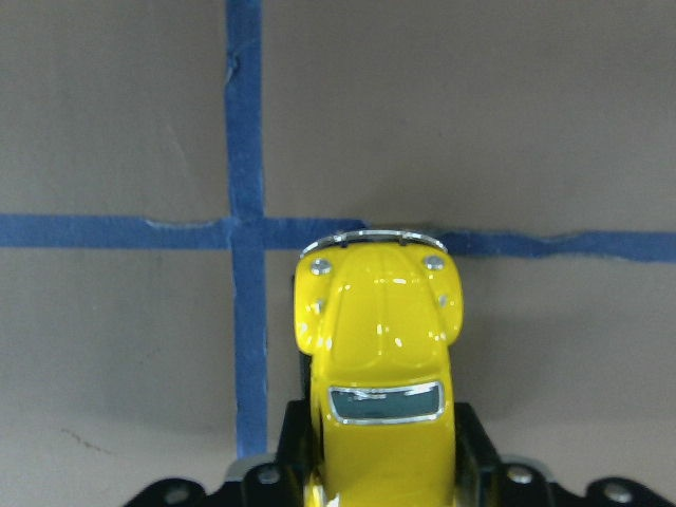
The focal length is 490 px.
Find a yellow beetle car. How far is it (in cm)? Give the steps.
Position in the image: (378, 300)
Endpoints: (310, 368), (449, 368)
Size in pixels = 449 - 310 = 139 px
True size ≈ 3.7 cm
Distance = focal length × true size / size in pixels = 490 × 3.7 / 139 = 13.0 cm
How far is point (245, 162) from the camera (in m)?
0.146
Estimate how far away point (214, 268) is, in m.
0.151
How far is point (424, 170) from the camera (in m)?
0.151
